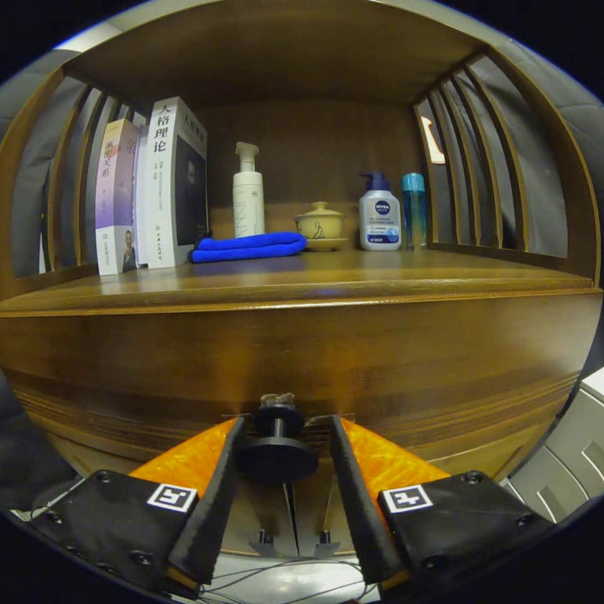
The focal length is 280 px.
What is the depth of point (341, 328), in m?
0.126
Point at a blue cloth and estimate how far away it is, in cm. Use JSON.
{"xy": [248, 246], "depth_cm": 30.3}
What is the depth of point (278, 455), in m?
0.107
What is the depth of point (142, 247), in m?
0.295
